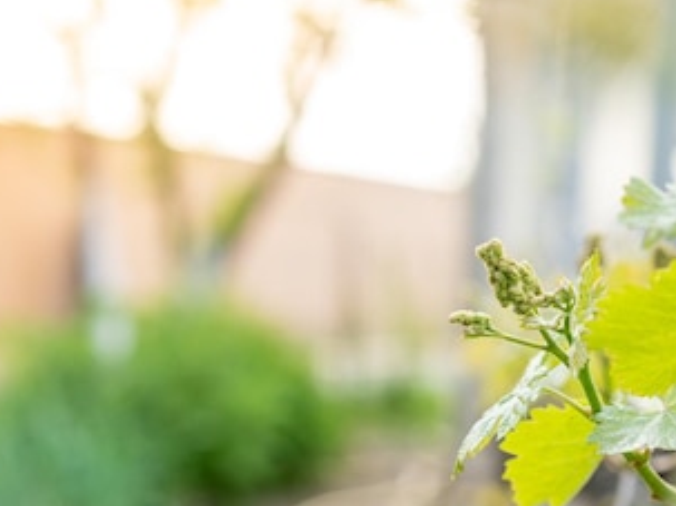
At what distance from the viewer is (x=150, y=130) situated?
22.6 ft

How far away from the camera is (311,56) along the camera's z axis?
6.70m

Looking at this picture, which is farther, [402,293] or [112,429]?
[402,293]

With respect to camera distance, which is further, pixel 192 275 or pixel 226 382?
pixel 192 275

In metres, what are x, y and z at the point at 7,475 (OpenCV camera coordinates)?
(-0.93, 0.63, 3.45)

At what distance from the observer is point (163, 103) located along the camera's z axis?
6.70 m

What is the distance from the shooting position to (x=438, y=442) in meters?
7.05

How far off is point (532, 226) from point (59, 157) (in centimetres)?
448

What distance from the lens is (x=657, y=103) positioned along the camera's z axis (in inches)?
52.2

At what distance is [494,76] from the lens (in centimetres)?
521

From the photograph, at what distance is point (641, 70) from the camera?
2.78 metres

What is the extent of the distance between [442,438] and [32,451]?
3597mm

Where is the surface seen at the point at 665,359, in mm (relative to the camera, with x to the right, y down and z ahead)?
(89, 29, 317)

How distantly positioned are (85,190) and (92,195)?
0.07 m

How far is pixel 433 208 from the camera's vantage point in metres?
11.3

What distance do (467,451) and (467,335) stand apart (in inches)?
1.3

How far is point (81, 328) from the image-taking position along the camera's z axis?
5656 millimetres

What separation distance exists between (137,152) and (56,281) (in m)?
2.61

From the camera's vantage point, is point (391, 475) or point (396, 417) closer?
point (391, 475)

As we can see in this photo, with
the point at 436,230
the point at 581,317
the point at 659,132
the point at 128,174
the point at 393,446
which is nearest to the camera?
the point at 581,317

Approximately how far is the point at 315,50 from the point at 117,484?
343 centimetres

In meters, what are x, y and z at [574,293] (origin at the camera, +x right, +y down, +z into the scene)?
(0.06, 0.01, 0.32)

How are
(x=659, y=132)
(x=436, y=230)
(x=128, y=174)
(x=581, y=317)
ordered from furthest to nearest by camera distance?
1. (x=436, y=230)
2. (x=128, y=174)
3. (x=659, y=132)
4. (x=581, y=317)
